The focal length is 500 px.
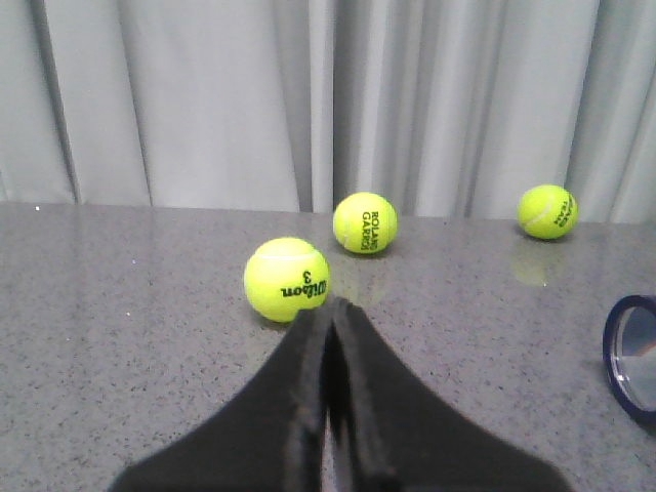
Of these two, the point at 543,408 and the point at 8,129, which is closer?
the point at 543,408

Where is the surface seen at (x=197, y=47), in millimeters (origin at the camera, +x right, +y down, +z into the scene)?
(-155, -207, 597)

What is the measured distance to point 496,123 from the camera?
65.0 cm

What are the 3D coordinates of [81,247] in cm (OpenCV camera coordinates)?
(-26.2, 2.6, 53.7)

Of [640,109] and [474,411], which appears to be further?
[640,109]

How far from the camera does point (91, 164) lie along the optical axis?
0.644 metres

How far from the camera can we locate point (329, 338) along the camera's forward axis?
0.353 feet

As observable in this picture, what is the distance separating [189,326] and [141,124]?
0.335 m

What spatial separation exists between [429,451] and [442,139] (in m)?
0.608

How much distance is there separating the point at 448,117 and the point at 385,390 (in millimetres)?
588

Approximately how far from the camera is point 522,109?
0.633 meters

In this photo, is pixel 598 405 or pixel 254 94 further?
pixel 254 94

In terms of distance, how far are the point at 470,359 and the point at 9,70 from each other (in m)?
0.596

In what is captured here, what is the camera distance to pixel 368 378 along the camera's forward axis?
0.084m

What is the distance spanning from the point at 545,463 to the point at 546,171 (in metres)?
0.655

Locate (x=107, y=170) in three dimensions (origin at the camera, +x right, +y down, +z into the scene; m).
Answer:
(-0.284, -0.067, 0.649)

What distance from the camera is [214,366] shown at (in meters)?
0.351

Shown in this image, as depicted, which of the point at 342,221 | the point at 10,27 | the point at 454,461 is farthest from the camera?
the point at 10,27

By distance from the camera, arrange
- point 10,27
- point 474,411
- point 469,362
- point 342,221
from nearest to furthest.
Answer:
point 474,411 → point 469,362 → point 342,221 → point 10,27

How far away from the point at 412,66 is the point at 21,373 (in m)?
0.510

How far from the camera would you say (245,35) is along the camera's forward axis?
591mm

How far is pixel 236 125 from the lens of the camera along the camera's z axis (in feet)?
2.069

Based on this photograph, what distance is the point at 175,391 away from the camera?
0.326m
